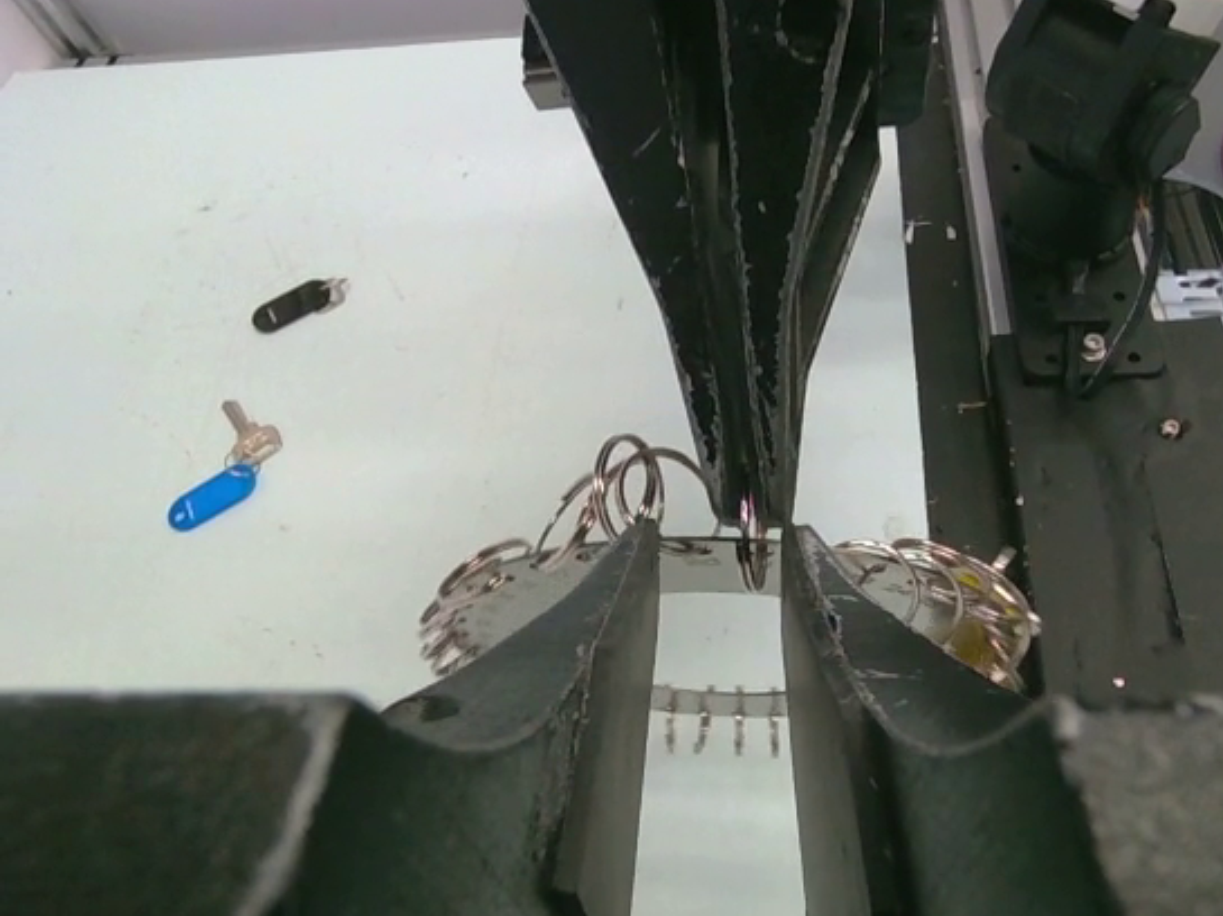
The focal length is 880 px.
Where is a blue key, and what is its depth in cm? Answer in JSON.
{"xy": [232, 488], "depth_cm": 45.4}
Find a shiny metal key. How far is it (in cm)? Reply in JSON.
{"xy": [256, 443], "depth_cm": 47.0}
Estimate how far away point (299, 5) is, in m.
0.719
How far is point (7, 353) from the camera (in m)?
0.529
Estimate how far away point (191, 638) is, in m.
0.414
